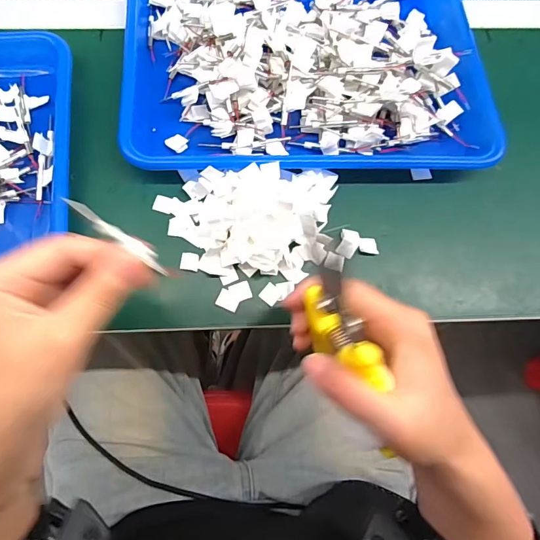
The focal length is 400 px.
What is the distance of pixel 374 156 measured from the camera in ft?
1.211

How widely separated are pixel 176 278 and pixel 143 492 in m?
0.247

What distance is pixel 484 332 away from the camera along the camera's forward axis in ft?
3.761

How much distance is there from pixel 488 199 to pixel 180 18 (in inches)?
13.09

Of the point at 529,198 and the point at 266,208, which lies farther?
the point at 529,198

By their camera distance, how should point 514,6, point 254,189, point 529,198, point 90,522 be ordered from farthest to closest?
point 514,6, point 529,198, point 254,189, point 90,522

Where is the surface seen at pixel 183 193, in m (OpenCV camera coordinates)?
(-0.075, -0.067, 0.333)

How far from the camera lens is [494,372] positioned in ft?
3.753

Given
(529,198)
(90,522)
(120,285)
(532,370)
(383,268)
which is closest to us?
(120,285)

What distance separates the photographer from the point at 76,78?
341 millimetres

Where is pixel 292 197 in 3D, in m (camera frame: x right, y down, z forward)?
(0.016, -0.063, 0.337)

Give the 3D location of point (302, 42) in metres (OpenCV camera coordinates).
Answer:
(0.029, -0.210, 0.352)

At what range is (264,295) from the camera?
0.331 meters

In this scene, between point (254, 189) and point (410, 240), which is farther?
point (410, 240)

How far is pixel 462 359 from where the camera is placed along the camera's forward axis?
1.142 meters

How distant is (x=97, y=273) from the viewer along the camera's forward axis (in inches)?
7.64

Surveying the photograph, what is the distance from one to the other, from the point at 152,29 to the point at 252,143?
0.159m

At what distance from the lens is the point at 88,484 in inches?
16.38

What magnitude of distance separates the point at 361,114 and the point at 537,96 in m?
0.202

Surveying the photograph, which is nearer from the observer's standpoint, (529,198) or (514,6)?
(529,198)

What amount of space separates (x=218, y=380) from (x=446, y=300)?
489 mm

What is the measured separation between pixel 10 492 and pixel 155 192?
22.4 cm

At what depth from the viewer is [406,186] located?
0.376 metres
